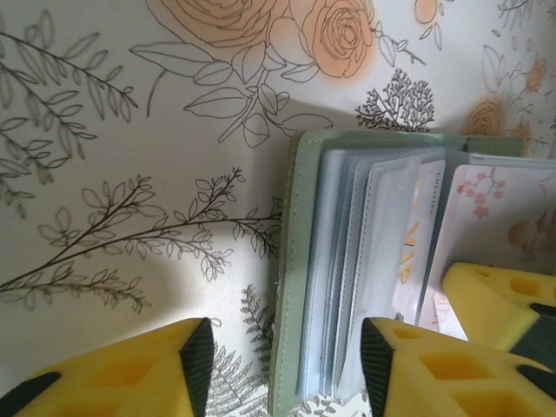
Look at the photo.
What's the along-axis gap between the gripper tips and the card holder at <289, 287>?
2.2cm
